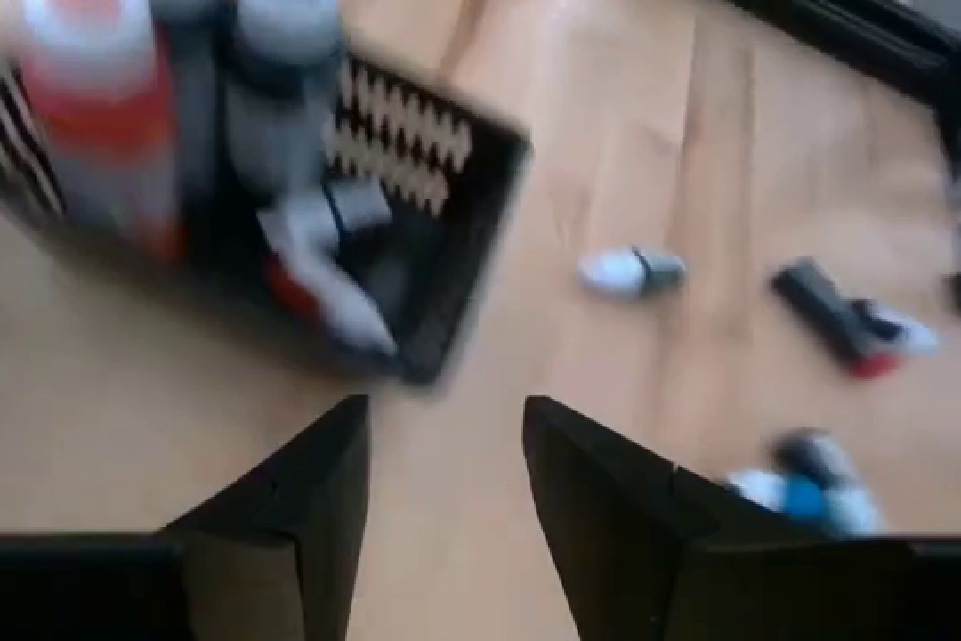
Operator: Quick check: fingertips to the small bottle at column 95, row 64, along the approach axis, how far (centimetres)?
Robot: 4.7 centimeters.
Operator: Should the jaws be shifted right to match up with the small bottle at column 95, row 64? Answer yes or no.
Robot: No.
Operator: What vertical correction in the tool frame aligns the tool tip with the small bottle at column 95, row 64 (centimetres)?
Robot: 6.7 centimeters up.
